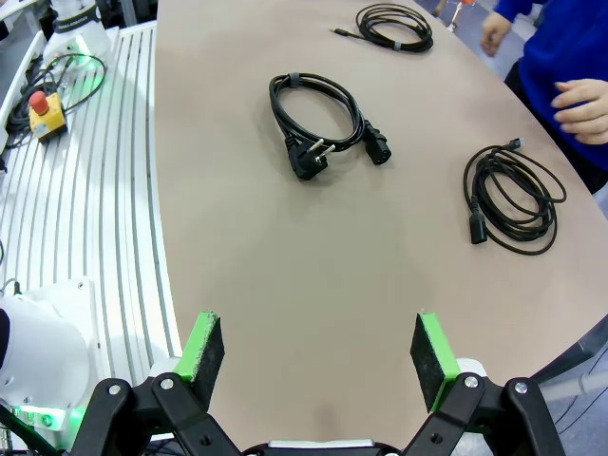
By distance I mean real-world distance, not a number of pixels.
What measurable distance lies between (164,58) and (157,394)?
547 millimetres

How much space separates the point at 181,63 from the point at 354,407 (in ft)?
1.704

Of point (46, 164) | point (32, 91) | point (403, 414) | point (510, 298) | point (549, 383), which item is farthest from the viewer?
point (549, 383)

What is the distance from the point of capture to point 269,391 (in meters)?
0.261

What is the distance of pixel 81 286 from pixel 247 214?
0.294 metres

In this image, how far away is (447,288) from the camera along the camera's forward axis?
0.316 meters

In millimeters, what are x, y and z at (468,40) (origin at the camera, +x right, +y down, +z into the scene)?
(1487, -1790, 2515)

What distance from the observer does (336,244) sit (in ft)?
1.085

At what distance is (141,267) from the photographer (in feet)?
1.502

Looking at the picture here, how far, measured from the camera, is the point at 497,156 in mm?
410

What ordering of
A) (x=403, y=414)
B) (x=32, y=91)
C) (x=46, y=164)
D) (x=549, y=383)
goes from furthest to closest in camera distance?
1. (x=549, y=383)
2. (x=32, y=91)
3. (x=46, y=164)
4. (x=403, y=414)

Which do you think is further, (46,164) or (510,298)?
(46,164)

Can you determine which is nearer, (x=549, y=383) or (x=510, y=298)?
(x=510, y=298)

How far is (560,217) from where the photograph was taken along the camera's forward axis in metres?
0.375

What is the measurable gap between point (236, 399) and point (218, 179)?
0.224m

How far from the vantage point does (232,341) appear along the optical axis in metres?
0.279

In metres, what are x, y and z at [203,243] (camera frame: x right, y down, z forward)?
(-0.098, 0.006, 0.321)

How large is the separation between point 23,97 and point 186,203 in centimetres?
74.3

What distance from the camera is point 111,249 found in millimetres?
467

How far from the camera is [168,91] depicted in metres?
0.431

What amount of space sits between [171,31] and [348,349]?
603 mm

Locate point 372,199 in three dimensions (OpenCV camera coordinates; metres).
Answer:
(0.072, -0.041, 0.361)

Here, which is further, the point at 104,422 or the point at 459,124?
the point at 459,124
